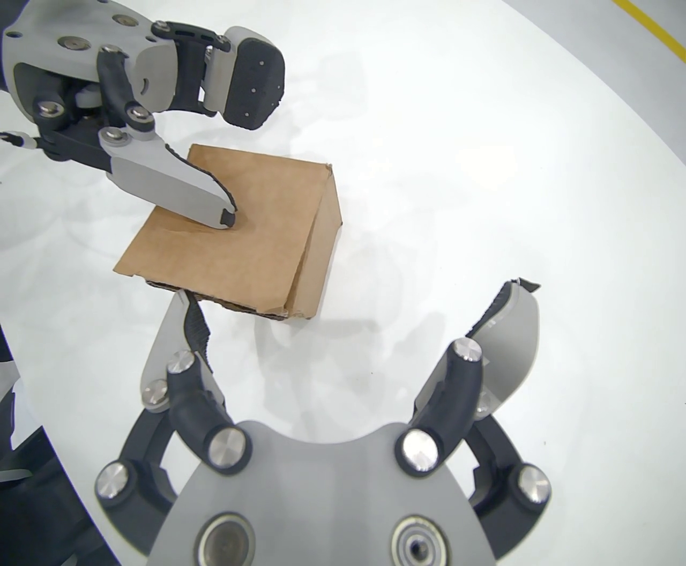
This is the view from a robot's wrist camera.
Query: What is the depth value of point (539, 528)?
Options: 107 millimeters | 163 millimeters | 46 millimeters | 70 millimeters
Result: 163 millimeters
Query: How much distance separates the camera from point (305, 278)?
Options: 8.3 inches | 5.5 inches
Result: 5.5 inches
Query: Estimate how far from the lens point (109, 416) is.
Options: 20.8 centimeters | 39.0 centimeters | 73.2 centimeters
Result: 20.8 centimeters
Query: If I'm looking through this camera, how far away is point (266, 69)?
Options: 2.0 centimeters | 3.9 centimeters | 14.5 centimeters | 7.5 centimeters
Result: 14.5 centimeters
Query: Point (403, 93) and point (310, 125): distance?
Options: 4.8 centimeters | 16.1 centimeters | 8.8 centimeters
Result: 8.8 centimeters
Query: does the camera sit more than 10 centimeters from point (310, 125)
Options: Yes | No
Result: Yes
